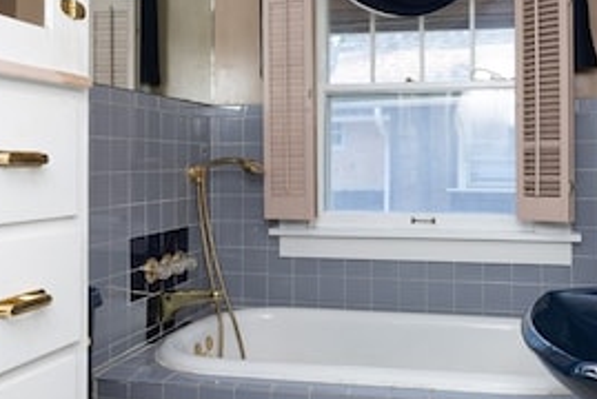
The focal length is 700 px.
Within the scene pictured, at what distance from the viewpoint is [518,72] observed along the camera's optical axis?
2736mm

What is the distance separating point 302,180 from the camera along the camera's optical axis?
3.02 meters

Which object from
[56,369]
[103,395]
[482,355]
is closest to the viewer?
[56,369]

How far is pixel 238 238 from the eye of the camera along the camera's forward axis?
3.21m

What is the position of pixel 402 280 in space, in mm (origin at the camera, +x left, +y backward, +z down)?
(-452, -3039, 341)

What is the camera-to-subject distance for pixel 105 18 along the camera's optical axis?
2.50m

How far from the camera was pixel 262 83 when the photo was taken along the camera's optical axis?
310 centimetres

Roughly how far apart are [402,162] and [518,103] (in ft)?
1.93

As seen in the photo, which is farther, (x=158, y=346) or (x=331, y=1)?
(x=331, y=1)

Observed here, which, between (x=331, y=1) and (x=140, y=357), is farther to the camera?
(x=331, y=1)

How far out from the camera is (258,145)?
3.21 metres

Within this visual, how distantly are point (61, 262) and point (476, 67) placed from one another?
2280 millimetres

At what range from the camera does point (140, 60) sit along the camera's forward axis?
275 cm

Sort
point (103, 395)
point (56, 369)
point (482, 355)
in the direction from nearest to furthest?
point (56, 369), point (103, 395), point (482, 355)

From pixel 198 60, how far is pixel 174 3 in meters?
0.27

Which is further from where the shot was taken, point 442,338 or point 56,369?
point 442,338

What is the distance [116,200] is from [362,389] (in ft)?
3.39

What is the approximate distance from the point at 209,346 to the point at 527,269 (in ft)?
4.36

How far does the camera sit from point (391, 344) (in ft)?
9.63

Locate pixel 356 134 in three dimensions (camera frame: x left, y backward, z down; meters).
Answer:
(-0.26, -3.16, -0.30)

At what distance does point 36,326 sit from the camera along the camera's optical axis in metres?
1.09

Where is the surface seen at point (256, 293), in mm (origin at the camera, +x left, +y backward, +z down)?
(186, -3208, 416)

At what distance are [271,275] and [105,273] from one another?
0.99 meters
